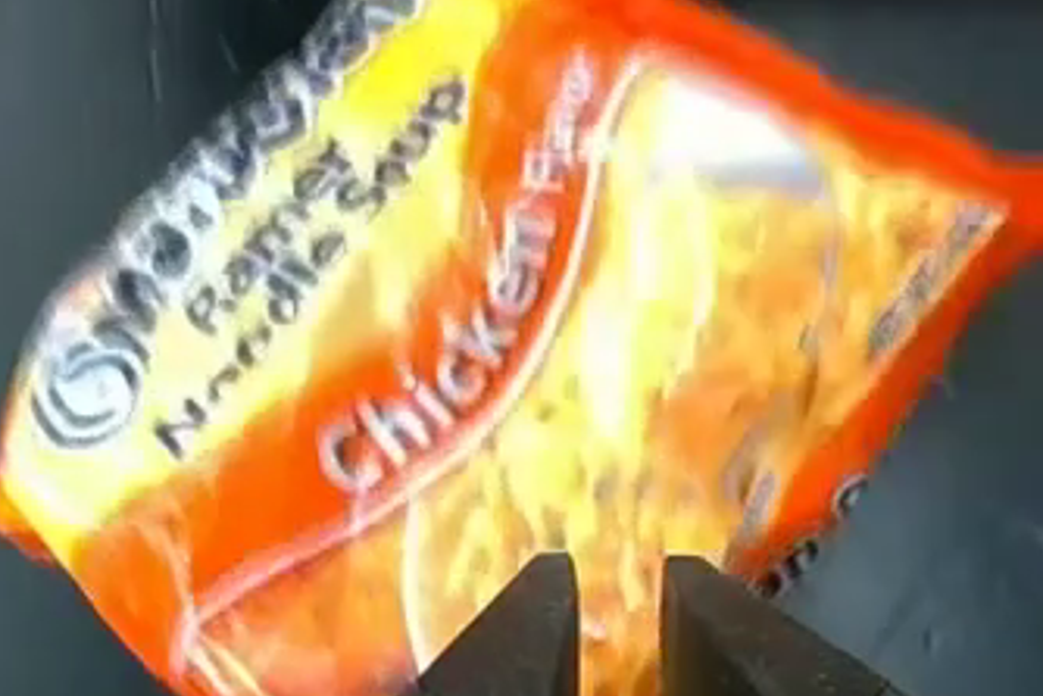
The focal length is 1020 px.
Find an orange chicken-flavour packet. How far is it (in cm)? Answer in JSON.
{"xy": [519, 348], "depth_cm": 13.4}
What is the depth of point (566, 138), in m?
0.138
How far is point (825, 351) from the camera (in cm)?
13.1
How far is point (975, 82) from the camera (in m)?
0.171
